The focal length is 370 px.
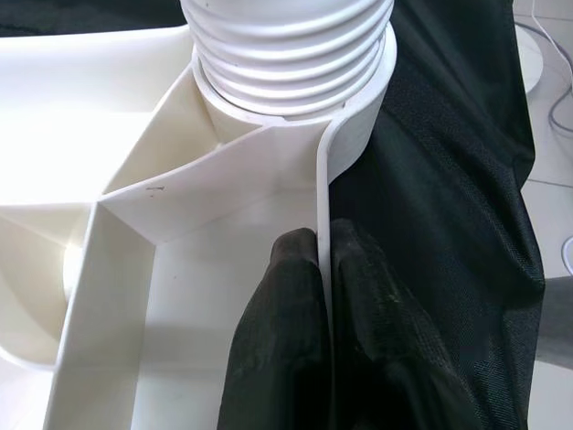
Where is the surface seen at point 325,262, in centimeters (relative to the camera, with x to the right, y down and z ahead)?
(0.8, 1.0, 7.8)

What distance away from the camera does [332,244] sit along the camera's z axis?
8.0 cm

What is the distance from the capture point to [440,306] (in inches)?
4.55

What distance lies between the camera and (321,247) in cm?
7.9

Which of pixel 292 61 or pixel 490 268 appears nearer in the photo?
pixel 292 61

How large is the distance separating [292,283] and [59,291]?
12.7 centimetres

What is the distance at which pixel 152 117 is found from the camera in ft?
0.472

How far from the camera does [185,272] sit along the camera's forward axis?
141 mm

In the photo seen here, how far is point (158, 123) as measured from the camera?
143 mm

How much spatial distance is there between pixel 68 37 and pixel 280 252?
0.406ft

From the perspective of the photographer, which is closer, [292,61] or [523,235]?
[292,61]

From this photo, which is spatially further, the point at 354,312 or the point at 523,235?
the point at 523,235

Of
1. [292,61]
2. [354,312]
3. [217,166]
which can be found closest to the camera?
[354,312]

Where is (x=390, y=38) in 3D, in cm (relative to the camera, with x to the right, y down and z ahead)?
(3.1, -5.3, 11.1)

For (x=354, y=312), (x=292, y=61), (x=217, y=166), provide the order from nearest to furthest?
1. (x=354, y=312)
2. (x=292, y=61)
3. (x=217, y=166)

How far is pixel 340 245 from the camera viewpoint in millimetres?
76

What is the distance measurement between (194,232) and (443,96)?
0.369 feet

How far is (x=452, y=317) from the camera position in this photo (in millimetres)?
115

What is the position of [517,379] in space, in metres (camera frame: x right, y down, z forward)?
(0.067, 0.048, 0.107)

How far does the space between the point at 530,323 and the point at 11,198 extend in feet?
0.639

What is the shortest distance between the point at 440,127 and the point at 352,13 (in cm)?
7.7

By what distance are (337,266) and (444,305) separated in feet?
0.199

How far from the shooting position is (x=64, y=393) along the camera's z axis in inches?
3.82
